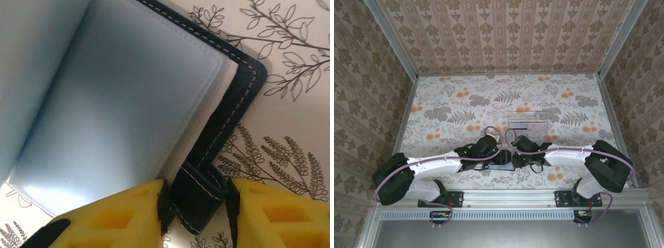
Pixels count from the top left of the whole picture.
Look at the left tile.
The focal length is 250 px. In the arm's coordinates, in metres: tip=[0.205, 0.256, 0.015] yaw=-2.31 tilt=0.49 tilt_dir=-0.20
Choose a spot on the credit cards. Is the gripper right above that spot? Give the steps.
Credit cards: pixel (229, 77)
Going straight down, the gripper lands at: (199, 189)
Gap right in the image ≈ 0.013 m
Gap up in the image ≈ 0.041 m
Image right, in the arm's axes = (cos(yaw), sin(yaw)) = (cos(-2.31), sin(-2.31)) = (-0.674, -0.739)
Image up, in the arm's axes = (-sin(yaw), cos(yaw)) = (0.739, -0.674)
Move = gap right × image right + gap up × image up = 0.013 × (-0.674, -0.739) + 0.041 × (0.739, -0.674) = (0.022, -0.037) m
Target = tip + move = (0.205, 0.256) + (0.022, -0.037) = (0.227, 0.219) m
Distance to move = √(0.022² + (-0.037)²) = 0.043 m
Lined up (within 0.02 m)? 0.043 ≥ 0.02, so no
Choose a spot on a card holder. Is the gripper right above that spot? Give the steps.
Card holder: pixel (118, 90)
Going straight down, the gripper lands at: (199, 189)
Gap right in the image ≈ -0.029 m
Gap up in the image ≈ 0.038 m
Image right, in the arm's axes = (cos(yaw), sin(yaw)) = (cos(-2.31), sin(-2.31)) = (-0.674, -0.739)
Image up, in the arm's axes = (-sin(yaw), cos(yaw)) = (0.739, -0.674)
Move = gap right × image right + gap up × image up = -0.029 × (-0.674, -0.739) + 0.038 × (0.739, -0.674) = (0.048, -0.004) m
Target = tip + move = (0.205, 0.256) + (0.048, -0.004) = (0.253, 0.252) m
Distance to move = √(0.048² + (-0.004)²) = 0.048 m
Lined up (within 0.02 m)? 0.048 ≥ 0.02, so no
